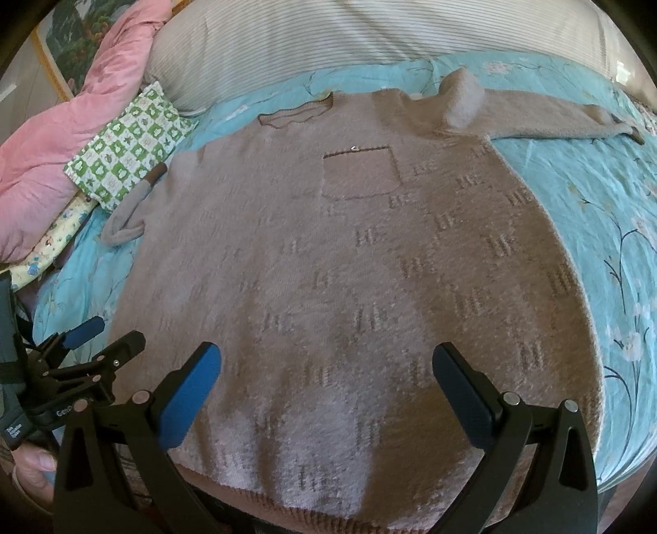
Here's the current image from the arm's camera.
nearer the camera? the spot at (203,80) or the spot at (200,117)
the spot at (203,80)
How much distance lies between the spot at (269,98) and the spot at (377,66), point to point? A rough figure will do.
11 inches
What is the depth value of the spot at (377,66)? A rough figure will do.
18 inches
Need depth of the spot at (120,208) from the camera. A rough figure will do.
17 inches
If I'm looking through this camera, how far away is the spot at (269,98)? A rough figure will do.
21 inches
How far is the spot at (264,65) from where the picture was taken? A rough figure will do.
18 inches
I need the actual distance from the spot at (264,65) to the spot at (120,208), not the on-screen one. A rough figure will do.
19 inches
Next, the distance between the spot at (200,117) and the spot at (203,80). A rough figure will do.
5 inches
